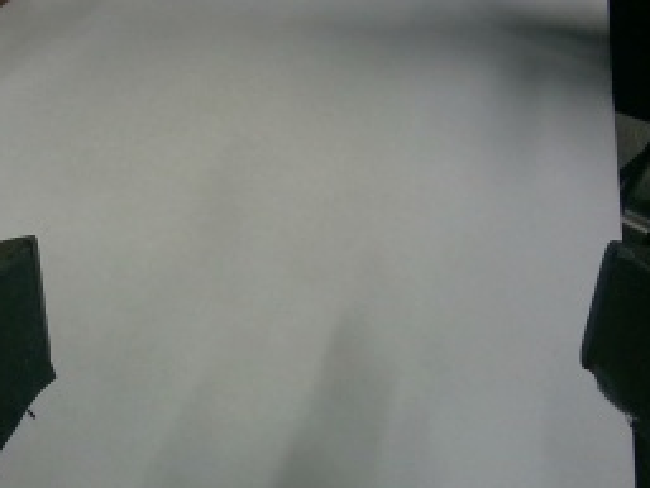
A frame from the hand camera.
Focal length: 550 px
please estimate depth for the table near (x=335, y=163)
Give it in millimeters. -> ~219 mm
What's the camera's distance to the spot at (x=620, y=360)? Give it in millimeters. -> ~87 mm
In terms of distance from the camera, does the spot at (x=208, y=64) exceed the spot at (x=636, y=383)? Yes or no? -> Yes
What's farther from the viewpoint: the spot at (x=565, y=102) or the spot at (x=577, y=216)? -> The spot at (x=565, y=102)
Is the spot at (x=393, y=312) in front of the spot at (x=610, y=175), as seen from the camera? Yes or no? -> Yes
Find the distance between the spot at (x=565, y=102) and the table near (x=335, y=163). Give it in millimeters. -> ~148 mm
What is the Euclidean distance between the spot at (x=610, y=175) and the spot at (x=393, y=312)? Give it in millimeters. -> ~146 mm
